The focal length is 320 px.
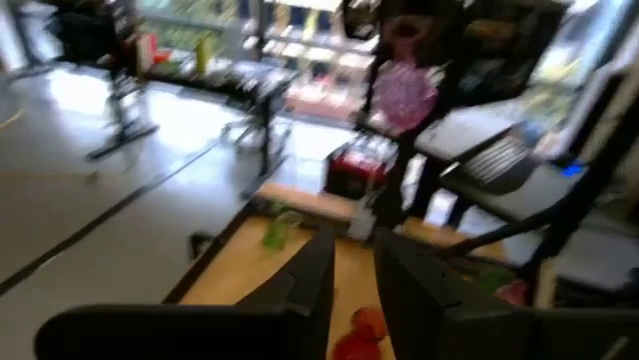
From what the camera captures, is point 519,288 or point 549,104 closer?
point 519,288

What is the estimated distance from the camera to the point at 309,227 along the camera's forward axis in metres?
0.884

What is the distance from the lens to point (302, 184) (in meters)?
2.686

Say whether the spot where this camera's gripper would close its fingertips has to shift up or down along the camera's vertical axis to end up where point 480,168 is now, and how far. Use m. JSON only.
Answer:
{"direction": "up", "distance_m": 0.071}

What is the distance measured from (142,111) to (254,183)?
70.18 inches

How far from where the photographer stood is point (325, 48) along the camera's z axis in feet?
10.847

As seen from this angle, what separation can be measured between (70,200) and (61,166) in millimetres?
511

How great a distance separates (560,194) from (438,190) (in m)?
0.412

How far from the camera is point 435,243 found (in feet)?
2.843

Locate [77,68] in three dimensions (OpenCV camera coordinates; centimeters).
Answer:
(-171.6, -80.5, 223.9)

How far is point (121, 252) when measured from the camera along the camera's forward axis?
71.98 inches

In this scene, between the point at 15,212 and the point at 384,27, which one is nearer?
the point at 384,27

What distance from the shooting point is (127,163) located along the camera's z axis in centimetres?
264.1

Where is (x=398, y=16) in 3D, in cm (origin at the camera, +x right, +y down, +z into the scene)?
(7.8, -16.9, 32.6)

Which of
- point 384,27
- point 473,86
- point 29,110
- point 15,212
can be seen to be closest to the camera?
point 384,27

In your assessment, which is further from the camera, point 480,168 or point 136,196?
point 136,196

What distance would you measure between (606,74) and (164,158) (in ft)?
10.882

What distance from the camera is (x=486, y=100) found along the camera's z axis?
1.152 m

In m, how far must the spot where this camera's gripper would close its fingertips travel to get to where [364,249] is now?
0.756

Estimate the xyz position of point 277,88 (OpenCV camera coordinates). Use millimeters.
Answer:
(-328, -689, 2347)

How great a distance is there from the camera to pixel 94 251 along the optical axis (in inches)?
71.00

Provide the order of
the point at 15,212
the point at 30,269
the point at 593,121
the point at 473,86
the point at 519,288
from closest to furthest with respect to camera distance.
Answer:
the point at 519,288, the point at 473,86, the point at 30,269, the point at 15,212, the point at 593,121

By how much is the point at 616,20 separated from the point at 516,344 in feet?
13.108

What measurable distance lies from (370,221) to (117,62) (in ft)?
6.873

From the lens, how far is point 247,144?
3.203 m

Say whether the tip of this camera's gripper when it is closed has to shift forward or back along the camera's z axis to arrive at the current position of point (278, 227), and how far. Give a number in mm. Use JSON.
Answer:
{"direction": "forward", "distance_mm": 727}

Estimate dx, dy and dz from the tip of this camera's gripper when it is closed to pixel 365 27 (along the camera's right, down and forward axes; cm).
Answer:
(4.0, -19.7, 25.8)
